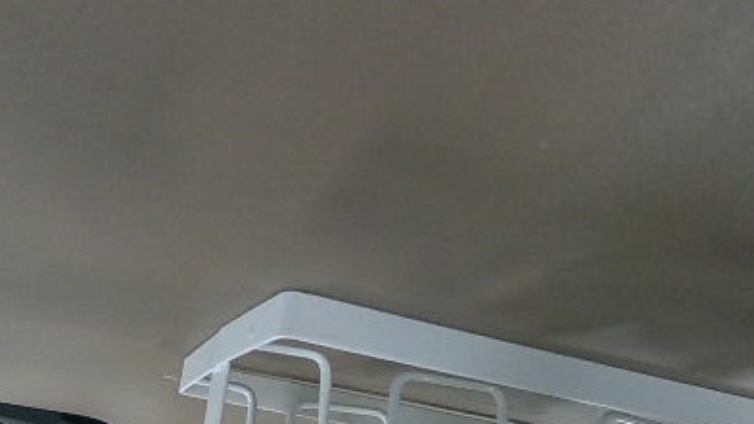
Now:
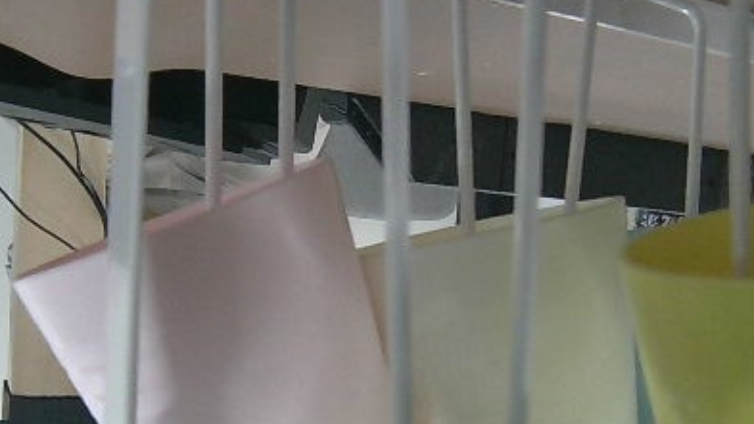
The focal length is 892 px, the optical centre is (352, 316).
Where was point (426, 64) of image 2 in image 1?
out of view
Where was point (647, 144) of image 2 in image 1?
out of view
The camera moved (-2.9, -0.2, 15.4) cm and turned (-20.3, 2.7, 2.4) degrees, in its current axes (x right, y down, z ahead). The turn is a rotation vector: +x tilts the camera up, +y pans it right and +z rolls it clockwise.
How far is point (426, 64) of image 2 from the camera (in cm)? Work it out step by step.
Same point in image 1: out of view, so can't triangulate
Depth ≈ 42.1 cm
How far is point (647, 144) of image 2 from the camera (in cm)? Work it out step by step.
Same point in image 1: out of view, so can't triangulate
Depth ≈ 62.2 cm
